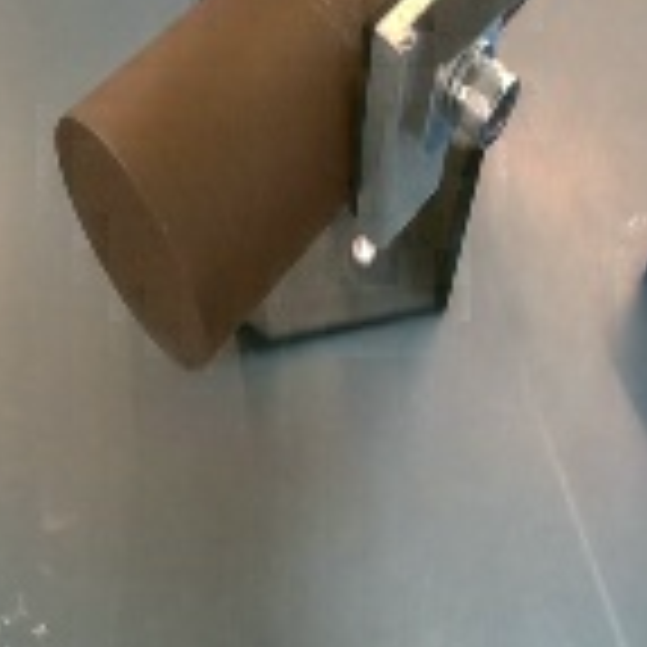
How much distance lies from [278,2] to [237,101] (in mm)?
18

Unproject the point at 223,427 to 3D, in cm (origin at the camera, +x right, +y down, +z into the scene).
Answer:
(-3.9, 3.0, 27.5)

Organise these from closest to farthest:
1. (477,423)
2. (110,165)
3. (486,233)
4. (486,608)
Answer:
(110,165)
(486,608)
(477,423)
(486,233)

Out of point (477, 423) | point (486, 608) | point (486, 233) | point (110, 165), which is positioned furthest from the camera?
point (486, 233)

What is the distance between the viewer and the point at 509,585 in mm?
256

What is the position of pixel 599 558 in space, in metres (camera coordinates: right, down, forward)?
(0.098, 0.062, 0.262)

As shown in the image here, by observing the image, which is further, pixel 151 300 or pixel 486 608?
pixel 486 608

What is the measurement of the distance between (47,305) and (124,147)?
0.689 ft

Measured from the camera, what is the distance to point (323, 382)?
0.287 m

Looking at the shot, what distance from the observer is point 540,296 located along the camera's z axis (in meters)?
0.314

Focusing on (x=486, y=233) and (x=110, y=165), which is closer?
(x=110, y=165)

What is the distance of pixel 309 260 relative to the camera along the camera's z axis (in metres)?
0.305

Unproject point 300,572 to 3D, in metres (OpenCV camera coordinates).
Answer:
(-0.008, 0.065, 0.253)

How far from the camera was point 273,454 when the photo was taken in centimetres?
27.2

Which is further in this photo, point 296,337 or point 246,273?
point 296,337

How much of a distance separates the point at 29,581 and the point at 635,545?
21.5 centimetres

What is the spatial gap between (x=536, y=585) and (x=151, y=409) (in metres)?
0.149

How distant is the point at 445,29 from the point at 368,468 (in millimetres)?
183

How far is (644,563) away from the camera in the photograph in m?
0.263

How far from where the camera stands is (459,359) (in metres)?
0.296

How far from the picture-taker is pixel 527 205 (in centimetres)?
33.7

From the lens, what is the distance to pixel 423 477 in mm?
272

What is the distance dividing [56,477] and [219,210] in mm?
183
